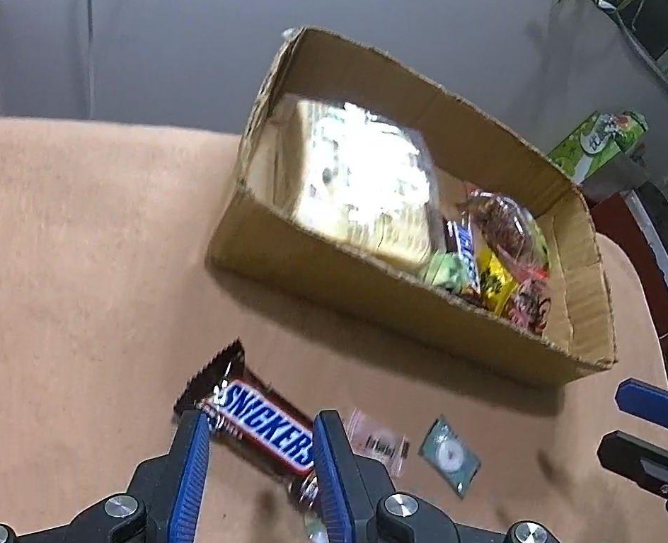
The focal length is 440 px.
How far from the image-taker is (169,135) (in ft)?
0.78

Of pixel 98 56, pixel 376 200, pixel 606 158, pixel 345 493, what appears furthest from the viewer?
pixel 606 158

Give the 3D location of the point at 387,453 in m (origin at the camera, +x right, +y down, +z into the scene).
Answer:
(0.029, 0.089, 0.202)

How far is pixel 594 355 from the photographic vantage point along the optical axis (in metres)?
0.26

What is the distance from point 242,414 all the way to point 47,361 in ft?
0.29

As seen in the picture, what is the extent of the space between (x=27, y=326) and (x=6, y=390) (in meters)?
0.03

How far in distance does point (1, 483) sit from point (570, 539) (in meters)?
0.35

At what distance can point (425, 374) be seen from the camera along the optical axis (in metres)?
0.24

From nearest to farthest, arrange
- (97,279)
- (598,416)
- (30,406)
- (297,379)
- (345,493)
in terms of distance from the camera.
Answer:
1. (345,493)
2. (30,406)
3. (97,279)
4. (297,379)
5. (598,416)

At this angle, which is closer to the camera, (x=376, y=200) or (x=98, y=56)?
(x=376, y=200)

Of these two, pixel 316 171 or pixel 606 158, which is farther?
pixel 606 158

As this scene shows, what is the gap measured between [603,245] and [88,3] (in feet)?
2.41

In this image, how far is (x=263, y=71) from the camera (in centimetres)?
64.9

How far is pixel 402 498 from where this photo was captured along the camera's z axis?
0.08 m

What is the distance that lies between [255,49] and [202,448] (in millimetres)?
648

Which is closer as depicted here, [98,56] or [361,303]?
[361,303]

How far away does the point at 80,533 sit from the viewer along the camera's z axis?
5.6cm

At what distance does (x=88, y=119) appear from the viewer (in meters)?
0.64

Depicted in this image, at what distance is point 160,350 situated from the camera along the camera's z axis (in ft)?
0.59

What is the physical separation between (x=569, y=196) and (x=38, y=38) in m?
0.71

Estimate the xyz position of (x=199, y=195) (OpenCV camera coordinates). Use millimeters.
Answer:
(-73, -43, 228)

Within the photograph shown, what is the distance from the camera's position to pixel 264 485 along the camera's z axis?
0.17 meters

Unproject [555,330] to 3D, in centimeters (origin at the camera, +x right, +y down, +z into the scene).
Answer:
(16.8, 4.0, 29.5)
